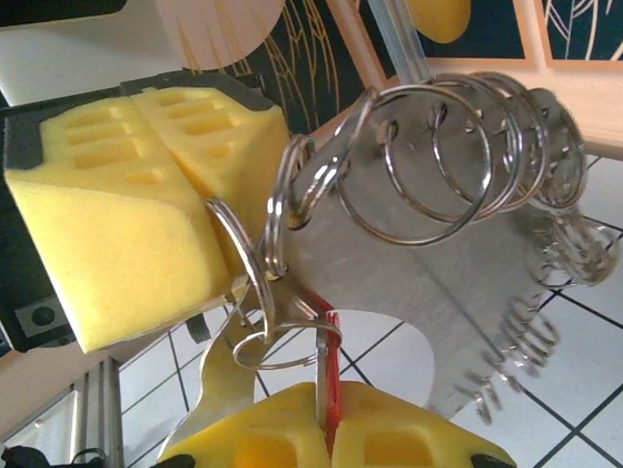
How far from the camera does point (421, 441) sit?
0.068m

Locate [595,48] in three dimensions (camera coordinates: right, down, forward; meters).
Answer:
(0.320, -0.208, 0.487)

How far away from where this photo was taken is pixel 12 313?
129 mm

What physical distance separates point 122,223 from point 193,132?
0.089ft

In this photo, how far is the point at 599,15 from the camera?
46.3 cm

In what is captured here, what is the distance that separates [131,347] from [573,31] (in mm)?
782

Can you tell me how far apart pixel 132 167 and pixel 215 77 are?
0.056 meters

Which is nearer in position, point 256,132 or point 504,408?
point 256,132

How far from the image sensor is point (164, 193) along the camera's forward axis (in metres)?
0.064

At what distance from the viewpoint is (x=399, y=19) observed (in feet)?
2.408

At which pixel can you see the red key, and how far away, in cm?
(333, 366), 7.7 cm

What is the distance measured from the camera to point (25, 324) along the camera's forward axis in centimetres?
13.1

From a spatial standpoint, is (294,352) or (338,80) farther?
(338,80)

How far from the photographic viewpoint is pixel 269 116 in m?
0.089

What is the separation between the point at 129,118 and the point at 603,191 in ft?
1.809

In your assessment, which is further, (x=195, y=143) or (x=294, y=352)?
(x=294, y=352)

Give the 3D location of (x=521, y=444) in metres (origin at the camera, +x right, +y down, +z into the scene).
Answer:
(0.168, 0.168, 0.341)

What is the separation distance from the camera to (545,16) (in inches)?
20.38
